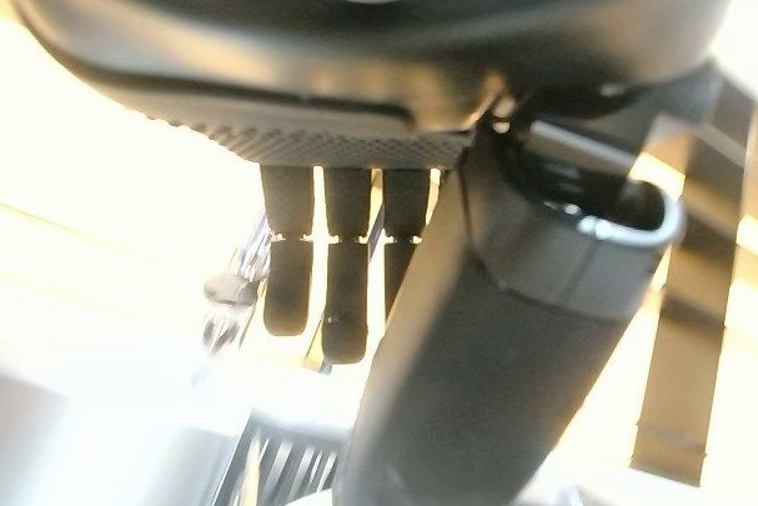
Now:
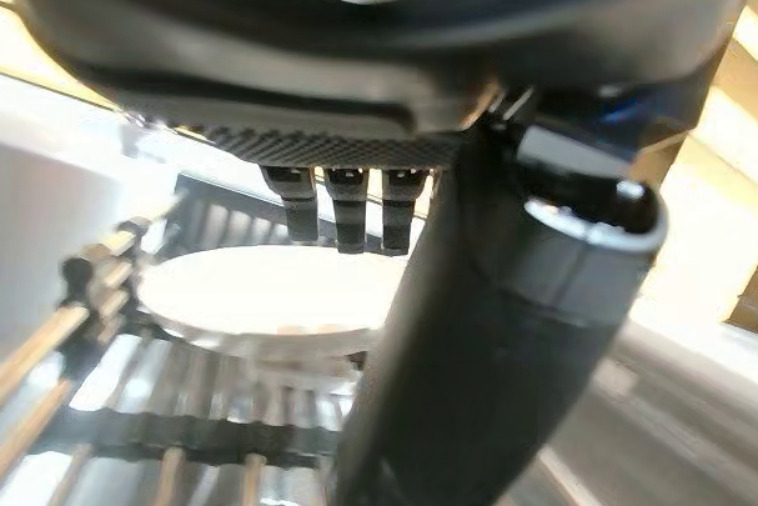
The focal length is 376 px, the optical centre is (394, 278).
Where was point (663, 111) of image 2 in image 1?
on the gripper
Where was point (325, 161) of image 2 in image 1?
on the gripper
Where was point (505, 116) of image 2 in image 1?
on the gripper
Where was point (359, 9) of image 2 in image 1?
on the gripper
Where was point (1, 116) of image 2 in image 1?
[77, 361]
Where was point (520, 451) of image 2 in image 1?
on the gripper
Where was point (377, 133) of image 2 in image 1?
on the gripper
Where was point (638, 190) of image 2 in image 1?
on the gripper
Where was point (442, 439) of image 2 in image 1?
on the gripper
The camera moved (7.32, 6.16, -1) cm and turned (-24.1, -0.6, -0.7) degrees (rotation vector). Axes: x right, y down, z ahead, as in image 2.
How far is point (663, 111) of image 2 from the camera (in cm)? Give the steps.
Same point in image 1: it moves with the camera, so can't triangulate
Depth by eye ≈ 5.4 cm
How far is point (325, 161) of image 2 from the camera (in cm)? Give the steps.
Same point in image 1: it moves with the camera, so can't triangulate
Depth by eye ≈ 7.8 cm
